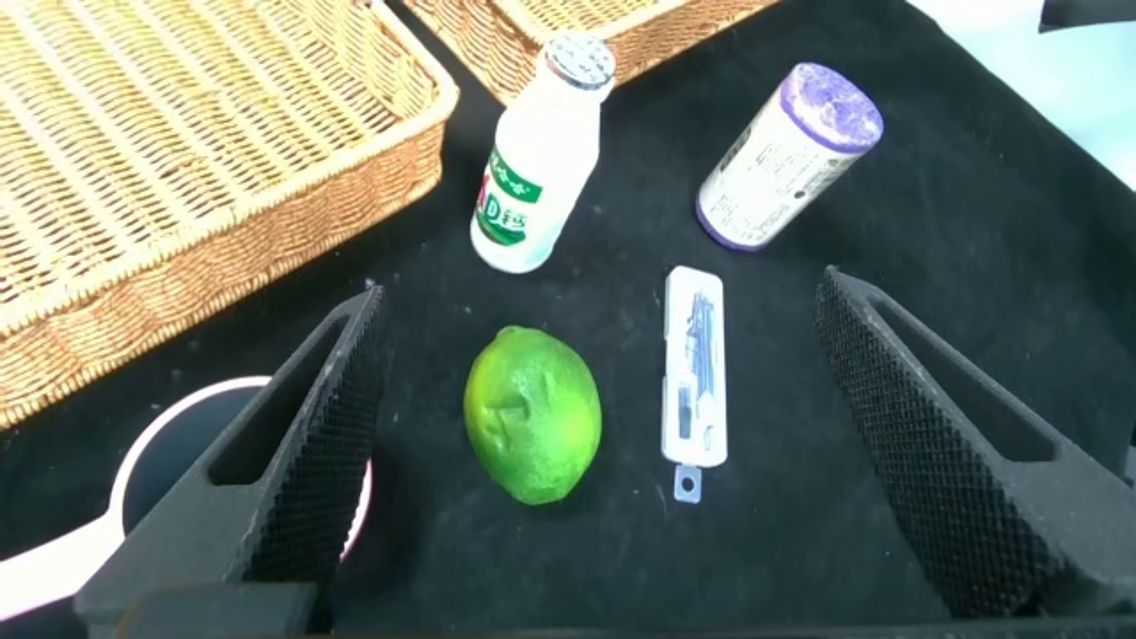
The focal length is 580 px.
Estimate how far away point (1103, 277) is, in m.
0.522
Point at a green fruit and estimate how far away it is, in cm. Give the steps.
Position in the image: (531, 414)
Endpoints: (473, 364), (590, 464)
Size in the image = √((590 - 473)² + (464 - 364)²) = 154 px
Physical size ≈ 7.2 cm
Depth = focal length × physical size / size in the image = 580 × 7.2 / 154 = 27.1 cm
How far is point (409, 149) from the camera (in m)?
0.313
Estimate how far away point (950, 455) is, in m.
0.082
